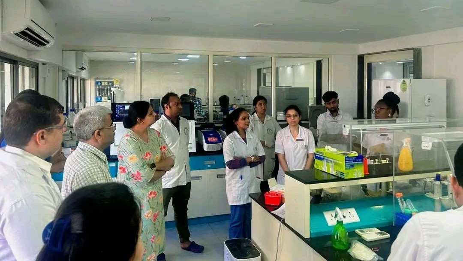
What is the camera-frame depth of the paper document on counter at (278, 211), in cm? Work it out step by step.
Opposite edges: (283, 203), (283, 218)
Real size parallel to the image plane ~ 9.3 cm
Size in the image = 218 - 203 = 15 px
Focal length ~ 330 px
Distance = focal length * real size / size in the image = 330 * 9.3 / 15 = 204.6 cm
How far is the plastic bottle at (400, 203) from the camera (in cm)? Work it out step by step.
Opposite edges: (396, 192), (404, 212)
Real size parallel to the image plane ~ 12.6 cm
Size in the image = sqrt((404 - 396)**2 + (212 - 192)**2) = 22 px
Distance = focal length * real size / size in the image = 330 * 12.6 / 22 = 189.0 cm
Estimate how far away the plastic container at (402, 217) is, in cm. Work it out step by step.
Opposite edges: (394, 216), (411, 216)
Real size parallel to the image plane ~ 9.9 cm
Size in the image = 411 - 394 = 17 px
Distance = focal length * real size / size in the image = 330 * 9.9 / 17 = 192.2 cm
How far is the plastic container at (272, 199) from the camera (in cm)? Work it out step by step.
Opposite edges: (264, 197), (282, 197)
Real size parallel to the image plane ~ 12.7 cm
Size in the image = 282 - 264 = 18 px
Distance = focal length * real size / size in the image = 330 * 12.7 / 18 = 232.8 cm
